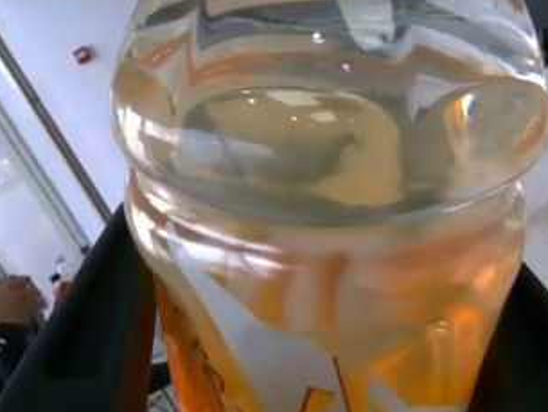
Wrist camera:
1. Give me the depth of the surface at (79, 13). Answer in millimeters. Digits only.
3563
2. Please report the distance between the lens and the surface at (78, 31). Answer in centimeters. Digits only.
359.6
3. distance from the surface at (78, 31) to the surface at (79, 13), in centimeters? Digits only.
10.7
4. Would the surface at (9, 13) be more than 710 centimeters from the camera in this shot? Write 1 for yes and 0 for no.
0
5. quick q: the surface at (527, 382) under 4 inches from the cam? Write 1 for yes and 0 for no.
1
